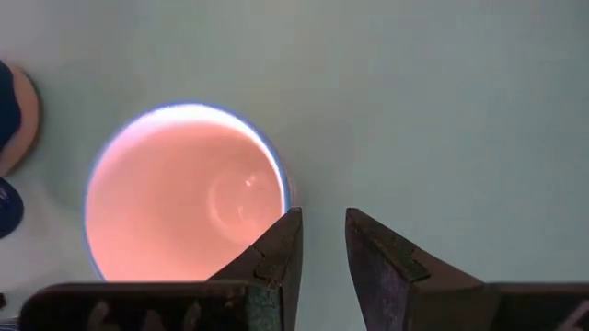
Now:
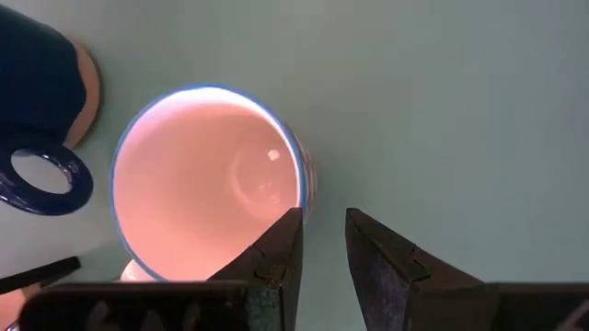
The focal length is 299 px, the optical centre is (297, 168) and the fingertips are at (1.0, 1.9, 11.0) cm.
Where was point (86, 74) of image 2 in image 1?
[22, 95]
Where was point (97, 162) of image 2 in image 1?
[32, 189]
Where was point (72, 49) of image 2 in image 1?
[7, 71]
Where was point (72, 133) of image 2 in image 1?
[4, 159]
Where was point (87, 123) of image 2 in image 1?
[22, 148]
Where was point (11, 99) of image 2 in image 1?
out of view
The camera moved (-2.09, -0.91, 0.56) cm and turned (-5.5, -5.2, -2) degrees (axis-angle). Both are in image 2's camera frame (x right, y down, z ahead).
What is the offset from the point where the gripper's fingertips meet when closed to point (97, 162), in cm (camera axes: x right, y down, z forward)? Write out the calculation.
Match in image 1: (32, 189)
Lens distortion: small
With the camera's turn undone = (32, 189) rotated by (5.5, 5.2, 2) degrees = (77, 152)
Shift in x = 77 - 97 = -20 px
Pixels from centre = 77 - 297 = -220 px
Depth = (focal length * move right - pixels from centre * move ahead) / shift = (299 * (-2.09) - (-220) * 0.56) / (-20) = (-624.91 - (-123.2)) / (-20) = -501.71 / (-20) = 25.1 cm
Right of the camera ≈ -17.0 cm
Down from the camera ≈ -0.5 cm
Offset = (right, down, depth) - fingertips = (-17.0, -0.5, 25.1) - (1.0, 1.9, 11.0) = (-18.0, -2.4, 14.1) cm
Between the fingers? no
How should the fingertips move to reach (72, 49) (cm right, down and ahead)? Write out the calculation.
Match in image 1: (7, 71)
Lens distortion: small
With the camera's turn undone = (7, 71) rotated by (5.5, 5.2, 2) degrees = (50, 38)
Shift in x = 50 - 72 = -22 px
Pixels from centre = 50 - 297 = -247 px
Depth = (focal length * move right - pixels from centre * move ahead) / shift = (299 * (-2.09) - (-247) * 0.56) / (-22) = (-624.91 - (-138.32)) / (-22) = -486.59 / (-22) = 22.1 cm
Right of the camera ≈ -16.9 cm
Down from the camera ≈ -9.0 cm
Offset = (right, down, depth) - fingertips = (-16.9, -9.0, 22.1) - (1.0, 1.9, 11.0) = (-17.9, -10.9, 11.1) cm
Between the fingers? no
